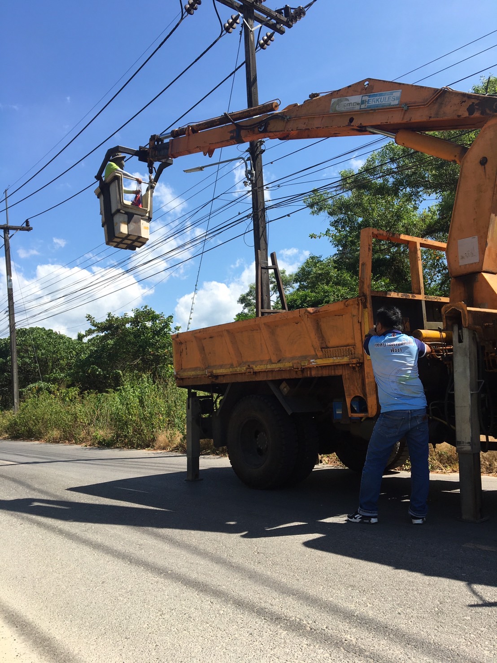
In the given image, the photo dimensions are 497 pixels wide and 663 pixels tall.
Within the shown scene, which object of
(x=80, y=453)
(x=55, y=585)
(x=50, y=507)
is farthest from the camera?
(x=80, y=453)

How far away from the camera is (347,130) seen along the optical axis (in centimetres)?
705

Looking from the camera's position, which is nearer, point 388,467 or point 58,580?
point 58,580

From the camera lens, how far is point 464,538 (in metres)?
4.48

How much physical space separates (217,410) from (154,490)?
1335 millimetres

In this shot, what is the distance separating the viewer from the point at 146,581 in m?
3.88

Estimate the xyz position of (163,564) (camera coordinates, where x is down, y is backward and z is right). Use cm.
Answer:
(173, -421, -63)

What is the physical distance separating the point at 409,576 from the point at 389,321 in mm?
2211

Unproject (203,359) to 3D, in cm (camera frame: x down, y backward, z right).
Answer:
(39, -795, -63)

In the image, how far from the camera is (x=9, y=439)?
75.9ft

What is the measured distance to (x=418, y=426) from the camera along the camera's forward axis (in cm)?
504

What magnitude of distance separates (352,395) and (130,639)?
343cm

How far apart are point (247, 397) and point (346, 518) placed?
7.42ft

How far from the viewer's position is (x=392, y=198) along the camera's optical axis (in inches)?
623

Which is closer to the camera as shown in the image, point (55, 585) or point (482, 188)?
point (55, 585)

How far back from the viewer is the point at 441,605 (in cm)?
324

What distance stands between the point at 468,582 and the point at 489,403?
209 cm

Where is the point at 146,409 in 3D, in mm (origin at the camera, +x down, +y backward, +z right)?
(2128, -15367, -2786)

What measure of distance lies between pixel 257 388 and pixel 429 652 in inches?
187

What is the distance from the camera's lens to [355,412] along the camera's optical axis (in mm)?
5793

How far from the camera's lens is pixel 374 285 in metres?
14.1

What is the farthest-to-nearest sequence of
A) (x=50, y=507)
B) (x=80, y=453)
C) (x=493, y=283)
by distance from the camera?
(x=80, y=453) → (x=50, y=507) → (x=493, y=283)
